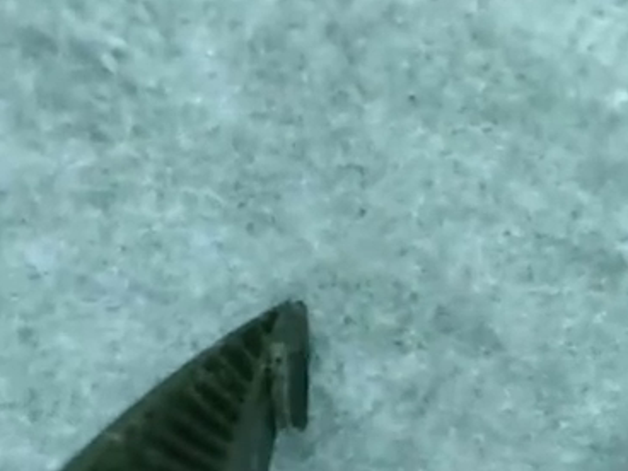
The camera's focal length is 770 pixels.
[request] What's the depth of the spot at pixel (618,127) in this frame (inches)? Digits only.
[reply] 4.3
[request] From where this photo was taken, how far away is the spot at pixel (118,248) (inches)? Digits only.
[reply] 4.8
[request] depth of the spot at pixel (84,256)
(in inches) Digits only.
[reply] 4.8
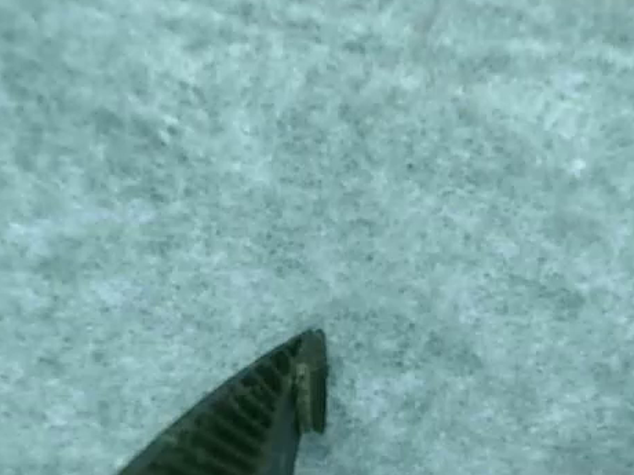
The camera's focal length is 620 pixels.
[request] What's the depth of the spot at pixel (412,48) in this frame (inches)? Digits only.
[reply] 4.3
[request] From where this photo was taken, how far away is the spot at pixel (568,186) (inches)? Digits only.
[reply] 4.3
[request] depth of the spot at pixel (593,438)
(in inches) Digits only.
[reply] 4.6
